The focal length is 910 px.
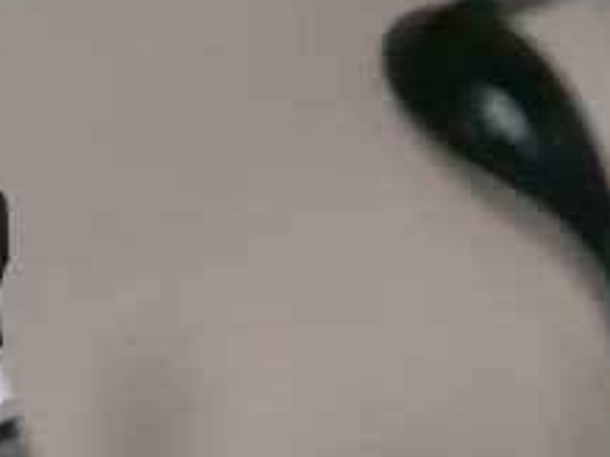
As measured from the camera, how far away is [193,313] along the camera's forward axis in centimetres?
23.7

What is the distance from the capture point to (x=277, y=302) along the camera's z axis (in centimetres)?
24.4

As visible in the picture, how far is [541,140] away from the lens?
0.804 feet

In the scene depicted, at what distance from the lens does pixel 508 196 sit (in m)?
0.273

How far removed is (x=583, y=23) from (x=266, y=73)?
11.0 cm

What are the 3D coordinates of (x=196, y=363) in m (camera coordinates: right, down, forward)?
(-0.028, 0.035, 0.233)

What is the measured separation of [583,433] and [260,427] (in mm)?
96

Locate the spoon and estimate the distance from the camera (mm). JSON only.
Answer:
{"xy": [575, 188], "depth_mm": 247}

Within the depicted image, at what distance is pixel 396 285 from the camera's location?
256 millimetres

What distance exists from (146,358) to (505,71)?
0.400ft

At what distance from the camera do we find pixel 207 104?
0.827ft

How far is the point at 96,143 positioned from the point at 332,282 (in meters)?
0.074

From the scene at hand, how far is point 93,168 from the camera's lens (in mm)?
238

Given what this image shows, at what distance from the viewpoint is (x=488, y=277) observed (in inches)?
10.45

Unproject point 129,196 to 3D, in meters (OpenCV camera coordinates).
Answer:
(-0.046, -0.008, 0.239)
